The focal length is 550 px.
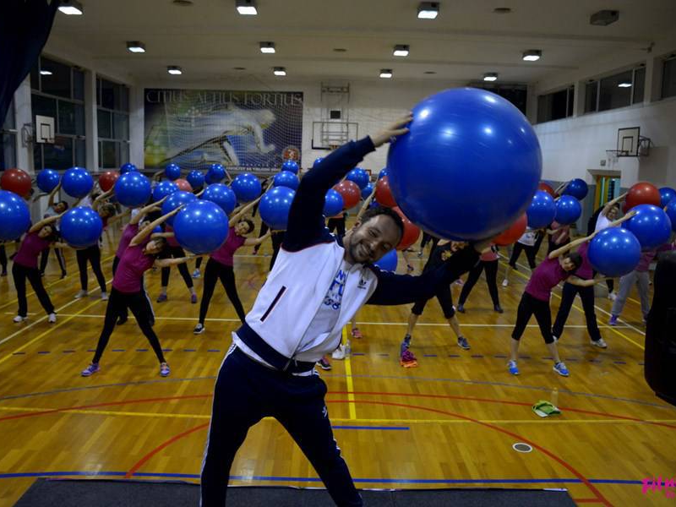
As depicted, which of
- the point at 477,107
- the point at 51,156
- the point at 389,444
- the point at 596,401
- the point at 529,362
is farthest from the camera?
the point at 51,156

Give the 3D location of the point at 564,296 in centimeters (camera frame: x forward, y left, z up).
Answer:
(647, -266, -50)

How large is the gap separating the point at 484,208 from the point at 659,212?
16.4ft

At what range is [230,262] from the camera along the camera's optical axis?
6.69 meters

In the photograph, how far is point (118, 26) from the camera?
12462 mm

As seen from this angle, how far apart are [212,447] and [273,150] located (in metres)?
18.1

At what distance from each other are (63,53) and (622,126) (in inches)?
568

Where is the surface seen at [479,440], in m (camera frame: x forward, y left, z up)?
(4.40, -1.13, -1.50)

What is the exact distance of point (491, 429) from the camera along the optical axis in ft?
15.0

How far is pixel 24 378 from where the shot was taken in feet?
17.2

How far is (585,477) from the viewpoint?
393cm

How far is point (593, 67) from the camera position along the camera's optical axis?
14967 millimetres

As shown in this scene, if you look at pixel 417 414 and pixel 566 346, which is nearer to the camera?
pixel 417 414

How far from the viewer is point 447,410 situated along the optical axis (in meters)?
4.92

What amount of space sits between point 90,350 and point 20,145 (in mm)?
8593

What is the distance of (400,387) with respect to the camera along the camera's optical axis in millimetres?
5388

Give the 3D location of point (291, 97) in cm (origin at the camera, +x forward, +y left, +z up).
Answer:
(1962, 169, 560)

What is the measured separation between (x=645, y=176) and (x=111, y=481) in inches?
516

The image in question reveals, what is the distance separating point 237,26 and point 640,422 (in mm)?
10964

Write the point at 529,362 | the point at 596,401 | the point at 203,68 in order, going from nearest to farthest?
the point at 596,401 → the point at 529,362 → the point at 203,68

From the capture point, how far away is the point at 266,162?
19.8 metres

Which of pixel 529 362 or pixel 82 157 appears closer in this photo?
pixel 529 362

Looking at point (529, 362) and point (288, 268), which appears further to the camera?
point (529, 362)
